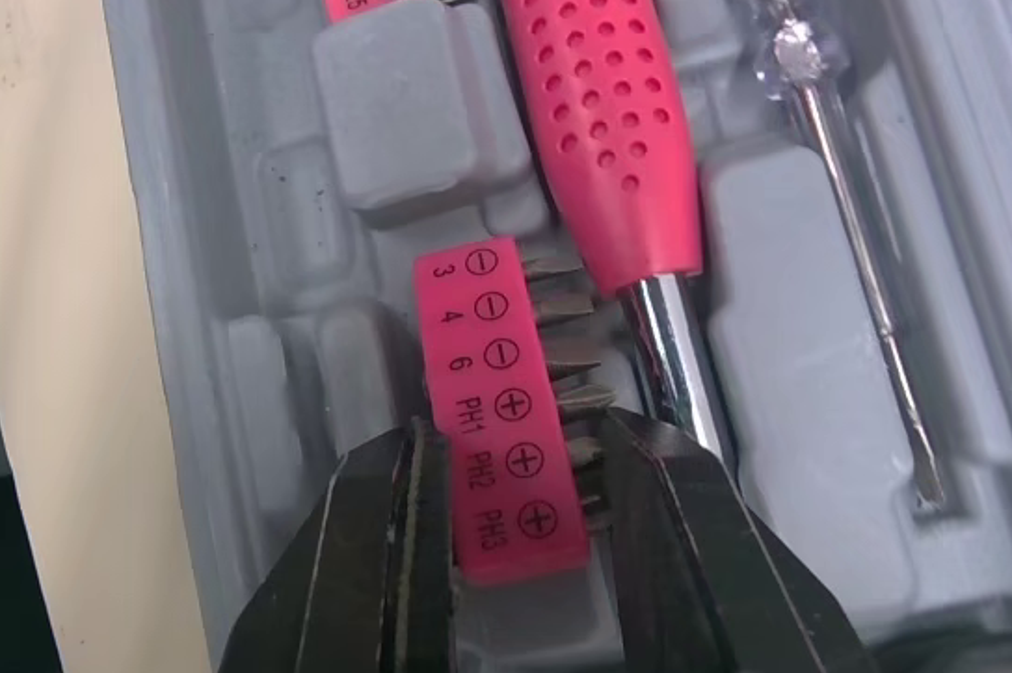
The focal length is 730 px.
- For a two-finger grasp, how wide is the pink bit strip? Report lengths in inches.
- roughly 0.6 inches
- I'm curious how long the pink bit strip is. Report lengths in inches.
- roughly 1.8 inches
- How far away from the viewer does the pink bit strip sit? Report lengths in inches.
- roughly 3.8 inches
